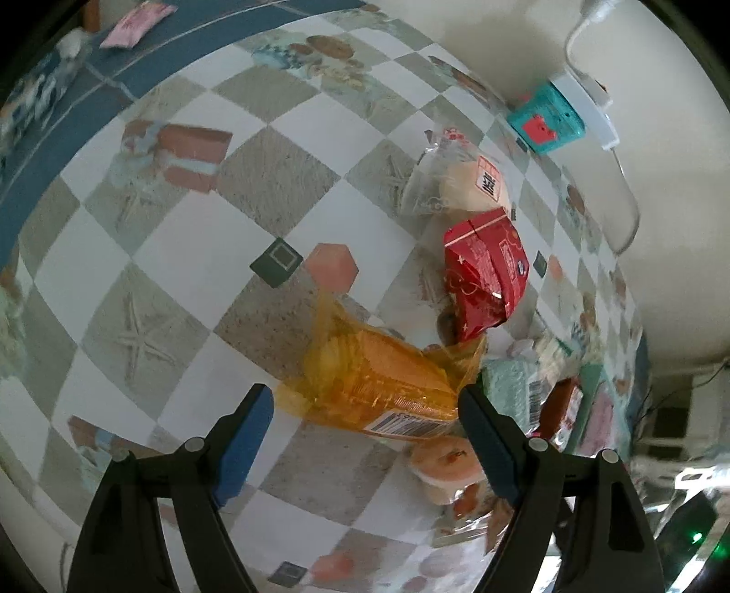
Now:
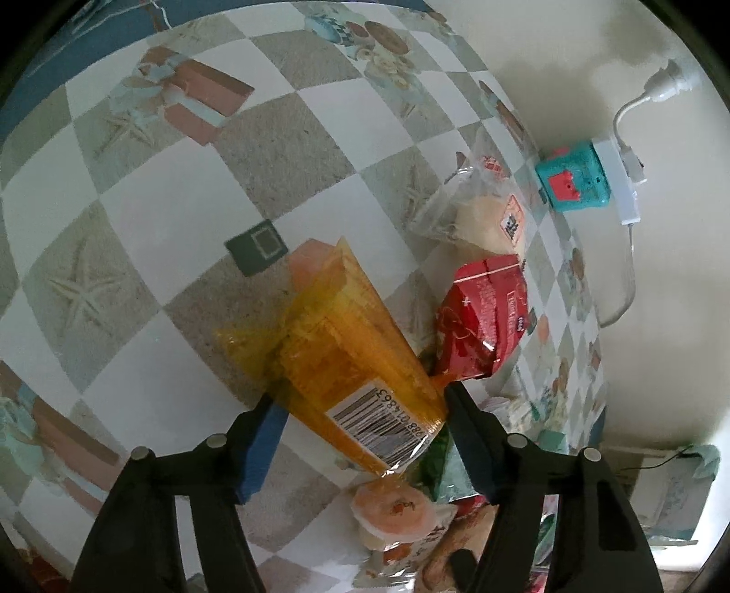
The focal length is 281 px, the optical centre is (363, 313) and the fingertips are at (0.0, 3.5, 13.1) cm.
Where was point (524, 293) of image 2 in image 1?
[516, 239]
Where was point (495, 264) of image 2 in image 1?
[481, 221]
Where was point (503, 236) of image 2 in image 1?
[483, 194]
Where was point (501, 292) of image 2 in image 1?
[492, 244]
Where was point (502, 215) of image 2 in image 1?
[476, 176]
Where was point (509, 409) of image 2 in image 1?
[537, 349]
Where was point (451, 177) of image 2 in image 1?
[422, 157]
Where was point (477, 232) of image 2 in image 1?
[458, 197]
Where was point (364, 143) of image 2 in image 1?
[341, 151]
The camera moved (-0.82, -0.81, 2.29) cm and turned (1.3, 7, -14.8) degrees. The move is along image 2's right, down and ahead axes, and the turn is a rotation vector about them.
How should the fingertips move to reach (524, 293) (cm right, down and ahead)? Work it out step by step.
Match in image 1: (516, 239)
Lens distortion: too large to triangulate
Estimated depth ≈ 15.2 cm
Right of the camera ≈ 9.9 cm
Down from the camera ≈ -1.3 cm
From the fingertips = (right, down, depth) − fingertips = (9.9, -1.3, 15.2) − (0.0, 3.5, 13.1) = (9.9, -4.8, 2.1) cm
If I closed now, would that point be between the fingertips? no
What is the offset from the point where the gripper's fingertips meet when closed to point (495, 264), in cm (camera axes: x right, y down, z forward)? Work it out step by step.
Match in image 1: (481, 221)
Lens distortion: too large to triangulate
Estimated depth ≈ 14.1 cm
Right of the camera ≈ 7.3 cm
Down from the camera ≈ -2.7 cm
From the fingertips = (right, down, depth) − fingertips = (7.3, -2.7, 14.1) − (0.0, 3.5, 13.1) = (7.3, -6.2, 1.0) cm
If I closed now, would that point be between the fingertips? no
